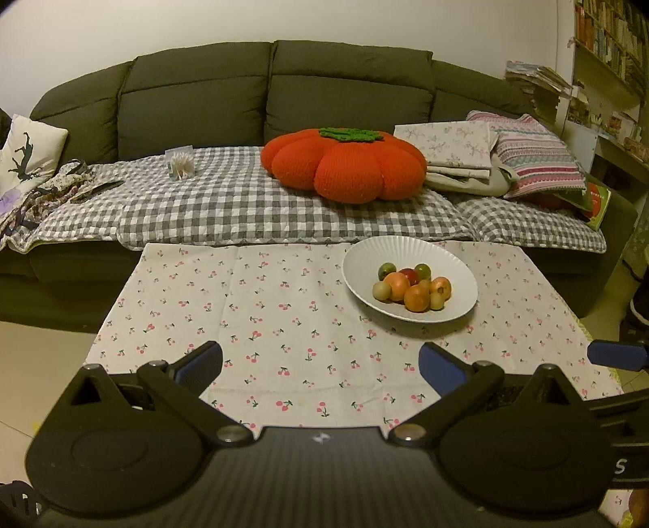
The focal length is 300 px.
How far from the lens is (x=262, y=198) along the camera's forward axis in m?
0.57

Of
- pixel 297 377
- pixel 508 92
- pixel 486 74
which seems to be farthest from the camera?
pixel 486 74

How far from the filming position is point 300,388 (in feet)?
1.05

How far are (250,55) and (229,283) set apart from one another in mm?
902

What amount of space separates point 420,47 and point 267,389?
136.5 cm

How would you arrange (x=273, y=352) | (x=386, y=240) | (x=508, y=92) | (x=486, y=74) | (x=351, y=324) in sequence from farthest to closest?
(x=486, y=74)
(x=508, y=92)
(x=386, y=240)
(x=351, y=324)
(x=273, y=352)

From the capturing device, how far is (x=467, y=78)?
91.5 cm

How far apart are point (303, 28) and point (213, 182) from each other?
2.773ft

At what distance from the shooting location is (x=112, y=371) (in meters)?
0.30

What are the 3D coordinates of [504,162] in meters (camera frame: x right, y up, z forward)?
(0.522, 0.314, 0.702)

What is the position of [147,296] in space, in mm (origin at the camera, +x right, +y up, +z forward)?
(-272, -36, 417)

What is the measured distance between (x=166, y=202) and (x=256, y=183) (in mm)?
192

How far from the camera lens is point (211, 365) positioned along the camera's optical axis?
0.12 meters

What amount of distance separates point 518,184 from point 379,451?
33.60 inches

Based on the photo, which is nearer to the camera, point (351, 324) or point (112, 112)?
point (351, 324)

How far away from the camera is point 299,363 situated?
0.35 m

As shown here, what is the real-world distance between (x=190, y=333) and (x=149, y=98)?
38.09 inches

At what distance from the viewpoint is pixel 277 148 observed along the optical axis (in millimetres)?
600

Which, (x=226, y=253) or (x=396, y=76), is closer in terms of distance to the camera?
(x=226, y=253)

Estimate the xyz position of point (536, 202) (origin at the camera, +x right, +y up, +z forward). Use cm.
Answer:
(64.1, 20.9, 71.3)

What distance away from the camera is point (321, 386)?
12.77 inches

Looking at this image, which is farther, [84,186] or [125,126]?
[125,126]

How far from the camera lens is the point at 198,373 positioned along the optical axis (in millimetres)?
110
